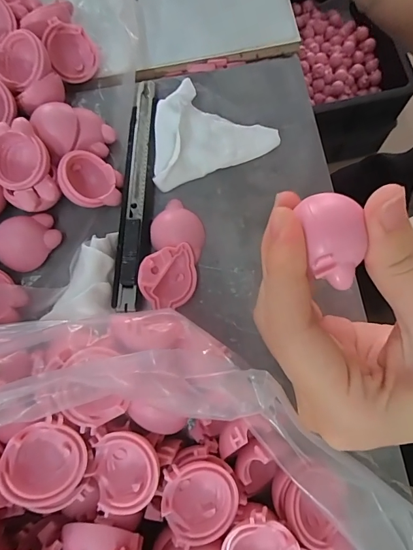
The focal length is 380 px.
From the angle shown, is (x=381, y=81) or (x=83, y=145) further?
(x=381, y=81)

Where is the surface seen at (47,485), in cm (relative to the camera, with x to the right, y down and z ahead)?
(-6.0, 8.0, 14.2)

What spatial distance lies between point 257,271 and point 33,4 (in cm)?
20.4

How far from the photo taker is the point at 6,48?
0.209m

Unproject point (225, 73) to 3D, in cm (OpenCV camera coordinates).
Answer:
(1.2, -12.2, 23.4)

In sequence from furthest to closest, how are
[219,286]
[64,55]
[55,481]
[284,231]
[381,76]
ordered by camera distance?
1. [381,76]
2. [64,55]
3. [219,286]
4. [55,481]
5. [284,231]

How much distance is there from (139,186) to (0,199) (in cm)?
7.1

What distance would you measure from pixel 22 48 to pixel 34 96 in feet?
0.095

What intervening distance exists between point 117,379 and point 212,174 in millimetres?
124

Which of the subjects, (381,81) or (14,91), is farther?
(381,81)

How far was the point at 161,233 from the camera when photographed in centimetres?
20.0

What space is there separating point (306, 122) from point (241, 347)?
0.133m

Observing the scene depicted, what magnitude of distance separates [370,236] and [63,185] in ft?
0.485

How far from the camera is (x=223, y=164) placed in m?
0.214

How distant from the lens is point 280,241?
0.122 meters

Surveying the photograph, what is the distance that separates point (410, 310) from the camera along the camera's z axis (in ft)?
0.416

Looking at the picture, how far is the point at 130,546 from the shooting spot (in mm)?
142

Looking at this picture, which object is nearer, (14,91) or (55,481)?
(55,481)

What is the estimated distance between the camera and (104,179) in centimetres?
20.6

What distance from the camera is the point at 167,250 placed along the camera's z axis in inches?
7.42

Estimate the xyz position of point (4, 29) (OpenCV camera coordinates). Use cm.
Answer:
(-11.5, -14.1, 22.6)

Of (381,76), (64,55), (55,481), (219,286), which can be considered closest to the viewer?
(55,481)

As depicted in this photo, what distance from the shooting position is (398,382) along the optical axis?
126mm
